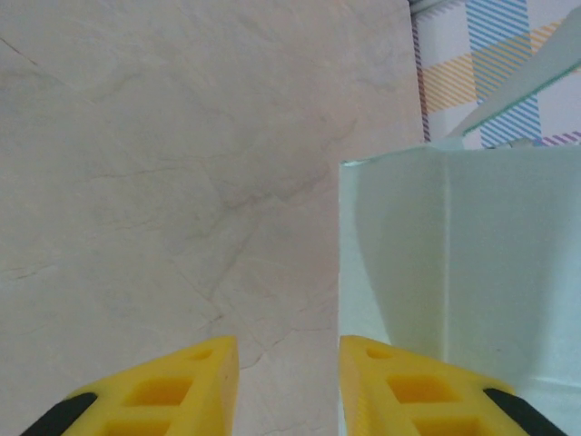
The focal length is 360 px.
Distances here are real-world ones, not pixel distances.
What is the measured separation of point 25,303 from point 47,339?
0.84 inches

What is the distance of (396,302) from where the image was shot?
104 millimetres

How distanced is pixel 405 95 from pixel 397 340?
0.55 metres

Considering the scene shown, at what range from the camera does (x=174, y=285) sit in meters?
0.24

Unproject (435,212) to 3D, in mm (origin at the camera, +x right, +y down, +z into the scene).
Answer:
(41, -2, 98)

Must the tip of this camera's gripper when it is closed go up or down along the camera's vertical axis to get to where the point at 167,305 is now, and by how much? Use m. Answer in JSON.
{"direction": "down", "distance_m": 0.021}

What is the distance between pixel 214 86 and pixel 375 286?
22.5 cm

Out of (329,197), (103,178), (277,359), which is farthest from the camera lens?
(329,197)

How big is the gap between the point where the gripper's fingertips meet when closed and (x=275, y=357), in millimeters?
224

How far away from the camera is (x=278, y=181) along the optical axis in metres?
0.32

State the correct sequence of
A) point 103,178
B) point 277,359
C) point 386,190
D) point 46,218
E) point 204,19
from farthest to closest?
point 277,359
point 204,19
point 103,178
point 46,218
point 386,190

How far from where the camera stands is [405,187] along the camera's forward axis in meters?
0.10

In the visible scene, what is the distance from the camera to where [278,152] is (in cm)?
32.7

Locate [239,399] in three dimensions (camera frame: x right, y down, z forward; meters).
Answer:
(-0.035, 0.136, 0.268)

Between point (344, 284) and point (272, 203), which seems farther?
point (272, 203)

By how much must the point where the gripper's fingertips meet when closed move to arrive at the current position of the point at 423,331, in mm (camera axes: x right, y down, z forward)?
(39, -3, 9)

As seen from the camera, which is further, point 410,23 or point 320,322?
point 410,23

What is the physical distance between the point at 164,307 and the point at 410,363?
19.0 cm

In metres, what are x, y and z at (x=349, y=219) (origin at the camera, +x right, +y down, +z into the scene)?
(0.019, 0.000, 0.107)

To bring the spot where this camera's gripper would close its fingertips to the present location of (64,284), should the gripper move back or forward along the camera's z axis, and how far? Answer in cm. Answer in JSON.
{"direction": "forward", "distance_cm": 9.5}

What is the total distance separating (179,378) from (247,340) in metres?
0.22

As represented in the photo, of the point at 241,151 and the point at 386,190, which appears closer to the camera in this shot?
the point at 386,190

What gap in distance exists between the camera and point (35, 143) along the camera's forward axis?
0.18 meters

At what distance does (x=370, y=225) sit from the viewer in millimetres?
105

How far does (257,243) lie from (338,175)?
5.88 inches

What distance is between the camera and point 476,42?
2.061 ft

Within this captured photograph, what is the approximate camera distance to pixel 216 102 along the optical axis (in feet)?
0.91
